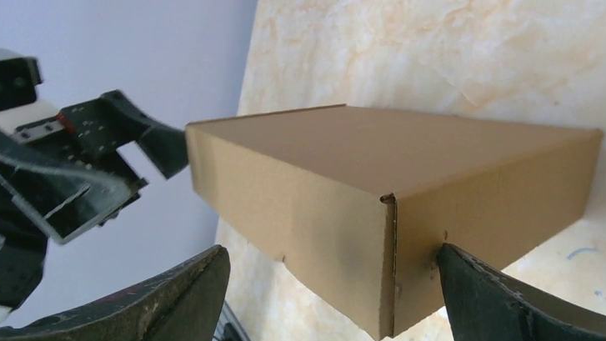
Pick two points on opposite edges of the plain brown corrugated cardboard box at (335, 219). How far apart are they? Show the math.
True size ≈ 23.0 cm
Edge pixels: (213, 208), (544, 240)
Size in pixels = √((544 - 213)² + (240 - 208)²) = 333 px
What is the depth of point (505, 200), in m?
0.172
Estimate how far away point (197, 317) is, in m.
0.114
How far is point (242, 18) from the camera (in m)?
0.746
